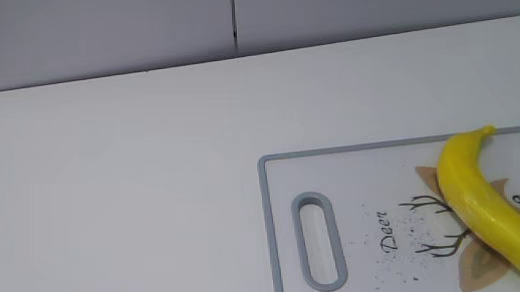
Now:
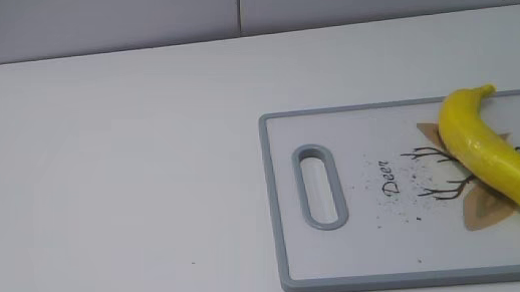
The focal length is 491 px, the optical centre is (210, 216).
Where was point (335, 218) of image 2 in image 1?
[335, 277]
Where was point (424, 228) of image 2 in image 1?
[420, 289]
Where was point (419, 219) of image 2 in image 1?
[416, 279]
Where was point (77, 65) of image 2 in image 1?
[73, 93]
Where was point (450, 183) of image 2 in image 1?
[447, 237]
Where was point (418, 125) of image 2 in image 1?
[416, 169]
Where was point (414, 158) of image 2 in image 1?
[412, 208]
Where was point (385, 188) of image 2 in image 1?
[384, 243]
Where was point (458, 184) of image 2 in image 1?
[455, 238]
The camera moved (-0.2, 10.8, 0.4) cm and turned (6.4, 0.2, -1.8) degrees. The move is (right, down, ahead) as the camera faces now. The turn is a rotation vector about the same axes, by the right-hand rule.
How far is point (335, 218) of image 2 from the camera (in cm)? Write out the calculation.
Match in image 1: (335, 277)
Lens distortion: small
Corrected for the turn = (335, 277) rotated by (-6.4, -0.2, 1.8) degrees = (333, 338)
Parallax in y = 338 - 218 = 120 px
Pixels from centre = 338 - 216 = 122 px
Depth = (focal length × move down - pixels from centre × move ahead) / parallax = (491 × 10.8 - 122 × 0.4) / 120 = (5302.8 - 48.8) / 120 = 5254 / 120 = 43.8 cm
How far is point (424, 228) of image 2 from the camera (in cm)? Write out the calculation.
Match in image 1: (420, 289)
Lens distortion: small
Corrected for the turn = (420, 289) rotated by (-6.4, -0.2, 1.8) degrees = (420, 353)
Parallax in y = 353 - 228 = 125 px
Pixels from centre = 353 - 216 = 137 px
Depth = (focal length × move down - pixels from centre × move ahead) / parallax = (491 × 10.8 - 137 × 0.4) / 125 = (5302.8 - 54.8) / 125 = 5248 / 125 = 42.0 cm
